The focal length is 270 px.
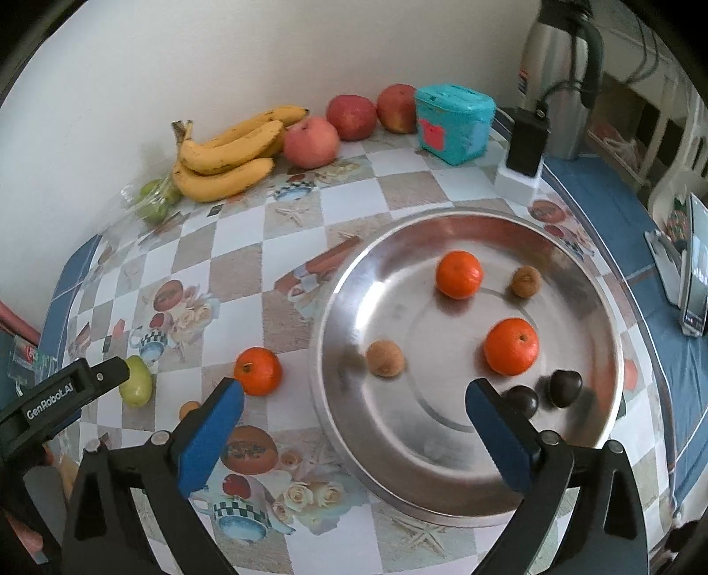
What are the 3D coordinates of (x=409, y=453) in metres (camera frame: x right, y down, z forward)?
(0.038, 0.099, 0.159)

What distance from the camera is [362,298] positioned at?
206 millimetres

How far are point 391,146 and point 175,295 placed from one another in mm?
332

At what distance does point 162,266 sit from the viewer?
0.289m

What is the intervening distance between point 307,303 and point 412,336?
0.091 m

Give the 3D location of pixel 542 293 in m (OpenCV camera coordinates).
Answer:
(0.161, -0.009, 0.190)

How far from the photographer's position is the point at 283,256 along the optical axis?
253mm

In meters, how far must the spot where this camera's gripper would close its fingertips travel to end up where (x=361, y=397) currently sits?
0.057

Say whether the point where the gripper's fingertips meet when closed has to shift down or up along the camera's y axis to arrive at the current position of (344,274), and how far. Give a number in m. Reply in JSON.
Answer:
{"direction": "up", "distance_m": 0.058}

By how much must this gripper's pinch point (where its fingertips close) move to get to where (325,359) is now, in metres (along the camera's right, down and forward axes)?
(-0.019, -0.001, 0.043)

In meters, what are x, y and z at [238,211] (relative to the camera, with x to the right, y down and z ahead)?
(-0.141, -0.115, 0.301)

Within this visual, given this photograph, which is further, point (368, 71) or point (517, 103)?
point (517, 103)

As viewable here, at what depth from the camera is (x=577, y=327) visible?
0.542 feet

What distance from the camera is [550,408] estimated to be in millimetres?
150

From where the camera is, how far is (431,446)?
159 mm

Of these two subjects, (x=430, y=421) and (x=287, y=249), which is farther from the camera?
(x=287, y=249)

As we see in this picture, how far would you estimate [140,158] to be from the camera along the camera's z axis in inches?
13.45

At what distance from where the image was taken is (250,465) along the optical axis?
0.556ft

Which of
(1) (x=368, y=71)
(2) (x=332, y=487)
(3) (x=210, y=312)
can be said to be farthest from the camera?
(1) (x=368, y=71)

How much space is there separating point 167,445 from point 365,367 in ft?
0.480

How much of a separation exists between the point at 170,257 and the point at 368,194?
0.859 ft

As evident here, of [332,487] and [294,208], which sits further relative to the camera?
[294,208]

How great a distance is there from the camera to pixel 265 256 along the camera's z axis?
258 millimetres

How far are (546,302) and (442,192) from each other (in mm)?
156

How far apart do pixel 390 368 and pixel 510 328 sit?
0.085 metres

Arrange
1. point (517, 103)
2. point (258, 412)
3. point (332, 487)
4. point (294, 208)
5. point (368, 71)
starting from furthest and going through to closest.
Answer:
point (517, 103), point (368, 71), point (294, 208), point (258, 412), point (332, 487)

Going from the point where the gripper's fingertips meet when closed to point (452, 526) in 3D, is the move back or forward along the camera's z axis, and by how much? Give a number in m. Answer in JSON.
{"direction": "back", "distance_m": 0.023}
